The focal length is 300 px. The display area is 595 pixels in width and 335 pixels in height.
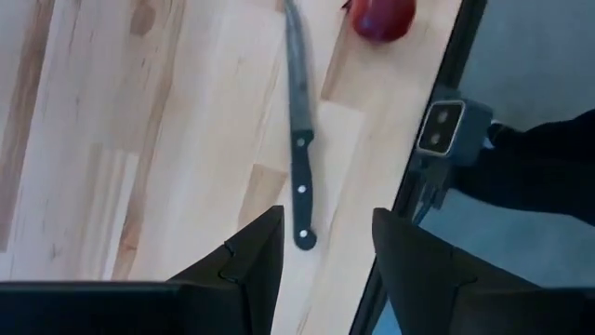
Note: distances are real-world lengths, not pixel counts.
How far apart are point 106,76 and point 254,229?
234 millimetres

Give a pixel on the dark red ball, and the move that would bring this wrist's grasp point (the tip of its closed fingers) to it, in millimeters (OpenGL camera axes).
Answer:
(382, 15), offset (51, 132, -109)

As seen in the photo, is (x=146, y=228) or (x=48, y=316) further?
(x=146, y=228)

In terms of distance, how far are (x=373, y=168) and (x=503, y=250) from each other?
49.95 inches

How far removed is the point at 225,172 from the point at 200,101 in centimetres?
6.3

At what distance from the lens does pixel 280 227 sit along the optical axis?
92mm

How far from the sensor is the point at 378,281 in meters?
0.295

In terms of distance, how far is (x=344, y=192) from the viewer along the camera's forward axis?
0.275 metres

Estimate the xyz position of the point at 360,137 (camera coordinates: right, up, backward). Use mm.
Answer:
(54, 29, -269)

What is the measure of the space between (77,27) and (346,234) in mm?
283

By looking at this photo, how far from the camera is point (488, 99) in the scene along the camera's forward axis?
3.819ft

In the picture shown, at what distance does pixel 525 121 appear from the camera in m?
1.189

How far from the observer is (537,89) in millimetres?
1175

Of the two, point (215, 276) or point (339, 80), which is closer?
point (215, 276)

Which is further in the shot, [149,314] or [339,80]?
[339,80]

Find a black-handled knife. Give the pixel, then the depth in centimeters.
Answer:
(299, 177), 25.9 centimeters

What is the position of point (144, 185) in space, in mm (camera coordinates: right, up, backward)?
(-134, -14, -259)

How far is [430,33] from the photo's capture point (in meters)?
0.260

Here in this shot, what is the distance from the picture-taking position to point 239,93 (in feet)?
0.833
